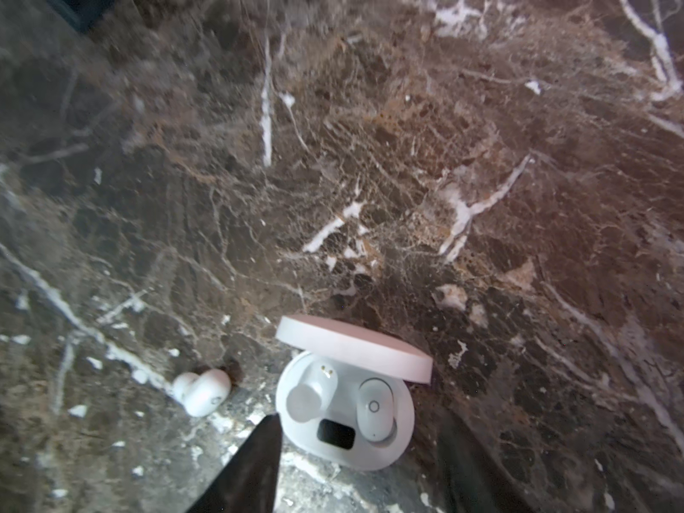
- In a horizontally flipped, selfie-style version of this photo, is the white earbud near column 200, row 392 on the left or right?
- right
- From the camera's view, which way would the white earbud near column 200, row 392 have to be slid to move it away from the gripper, left or right?
- left
